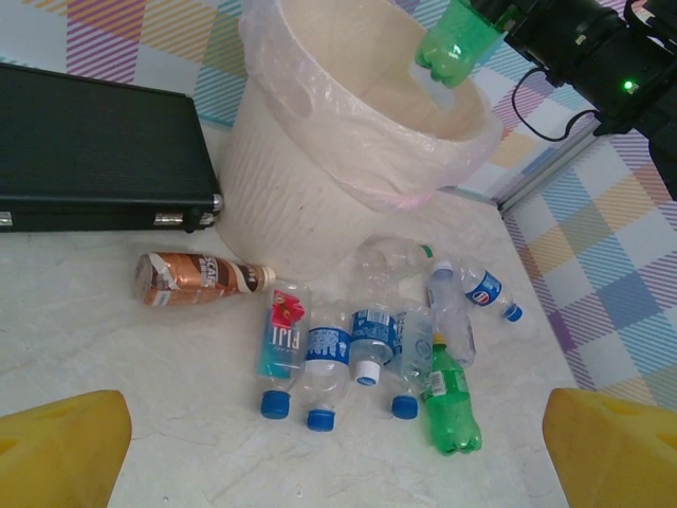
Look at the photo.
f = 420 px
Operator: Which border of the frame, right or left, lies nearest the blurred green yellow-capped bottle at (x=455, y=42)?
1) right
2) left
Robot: 1) right
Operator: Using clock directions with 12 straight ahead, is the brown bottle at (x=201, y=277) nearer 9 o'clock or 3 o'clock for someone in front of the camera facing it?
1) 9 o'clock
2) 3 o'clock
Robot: 2) 3 o'clock
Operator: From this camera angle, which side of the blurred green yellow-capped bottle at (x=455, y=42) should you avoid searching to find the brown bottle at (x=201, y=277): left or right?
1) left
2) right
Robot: 2) right
